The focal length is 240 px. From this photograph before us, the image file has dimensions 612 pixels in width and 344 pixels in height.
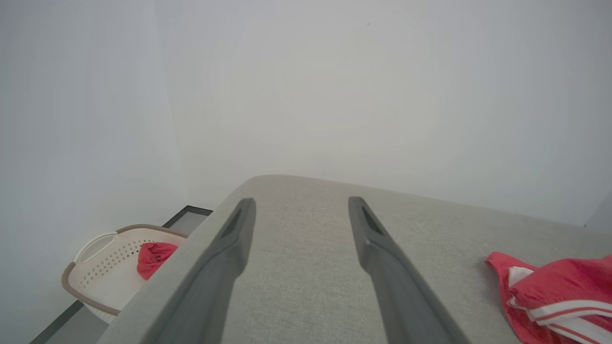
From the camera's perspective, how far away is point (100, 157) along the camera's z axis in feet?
1.718

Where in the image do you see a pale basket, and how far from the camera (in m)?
(105, 267), 0.559 m

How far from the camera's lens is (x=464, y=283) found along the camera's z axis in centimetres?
29.1

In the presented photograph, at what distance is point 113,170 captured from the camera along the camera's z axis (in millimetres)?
559

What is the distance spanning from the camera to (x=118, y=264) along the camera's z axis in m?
0.589

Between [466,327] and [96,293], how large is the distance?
724mm

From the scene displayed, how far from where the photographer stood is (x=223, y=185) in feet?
2.511

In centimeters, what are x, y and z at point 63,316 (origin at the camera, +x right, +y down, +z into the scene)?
(-54.4, 34.7, 49.2)

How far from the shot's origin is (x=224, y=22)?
552 mm

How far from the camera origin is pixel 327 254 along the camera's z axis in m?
0.330

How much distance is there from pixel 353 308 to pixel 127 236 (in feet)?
2.097

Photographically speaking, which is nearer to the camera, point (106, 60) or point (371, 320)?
point (371, 320)

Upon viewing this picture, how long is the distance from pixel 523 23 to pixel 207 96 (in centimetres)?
72.9

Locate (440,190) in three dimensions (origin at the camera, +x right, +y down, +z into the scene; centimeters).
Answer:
(34.9, 6.7, 59.7)

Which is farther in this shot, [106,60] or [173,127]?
[173,127]

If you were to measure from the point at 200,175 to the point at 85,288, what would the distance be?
15.54 inches

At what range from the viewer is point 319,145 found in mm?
626

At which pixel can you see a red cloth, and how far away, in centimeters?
(153, 256), 59.0 centimeters

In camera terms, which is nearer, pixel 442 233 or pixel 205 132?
pixel 442 233
